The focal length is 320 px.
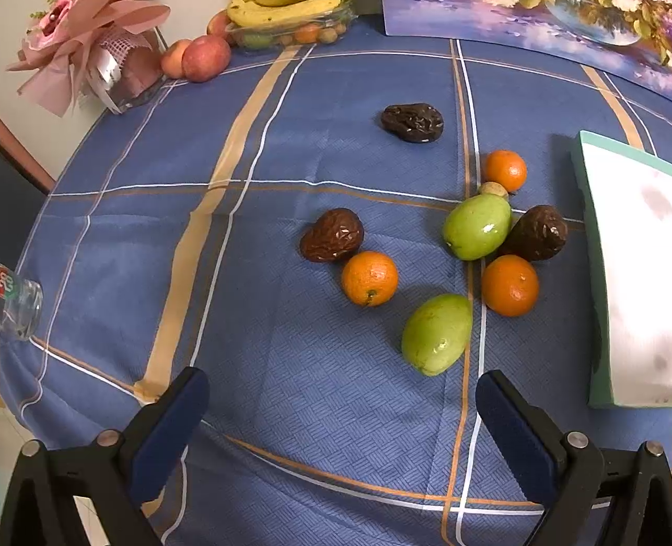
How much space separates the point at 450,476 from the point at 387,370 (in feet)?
0.263

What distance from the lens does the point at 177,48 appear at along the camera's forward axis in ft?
1.191

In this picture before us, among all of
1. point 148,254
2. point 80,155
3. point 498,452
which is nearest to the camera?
point 498,452

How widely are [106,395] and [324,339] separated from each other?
204 mm

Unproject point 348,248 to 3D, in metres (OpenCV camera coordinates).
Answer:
(0.008, -0.016, 0.210)

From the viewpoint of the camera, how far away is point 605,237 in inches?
7.48

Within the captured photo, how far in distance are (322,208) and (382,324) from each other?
0.103 metres

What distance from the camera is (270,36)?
36.3cm

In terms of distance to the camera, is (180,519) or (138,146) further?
(138,146)

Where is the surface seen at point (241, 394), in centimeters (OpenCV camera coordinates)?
(-6.4, 8.2, 19.9)

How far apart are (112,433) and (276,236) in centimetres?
19.6

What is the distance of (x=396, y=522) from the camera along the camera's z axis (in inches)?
5.82

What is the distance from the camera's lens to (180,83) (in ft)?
1.331

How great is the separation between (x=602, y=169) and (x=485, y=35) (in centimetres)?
25.0

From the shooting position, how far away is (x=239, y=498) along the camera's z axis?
0.167 meters

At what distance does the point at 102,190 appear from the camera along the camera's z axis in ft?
1.083

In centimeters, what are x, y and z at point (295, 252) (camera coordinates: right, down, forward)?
(-3.0, -1.5, 23.5)

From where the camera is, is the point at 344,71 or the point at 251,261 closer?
the point at 251,261

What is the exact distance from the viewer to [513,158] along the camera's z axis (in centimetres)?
20.6

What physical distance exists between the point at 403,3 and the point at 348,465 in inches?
19.68

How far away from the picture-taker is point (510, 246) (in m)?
0.186

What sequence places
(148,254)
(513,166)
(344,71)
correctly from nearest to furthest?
(513,166) → (148,254) → (344,71)

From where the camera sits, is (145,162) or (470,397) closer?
(470,397)
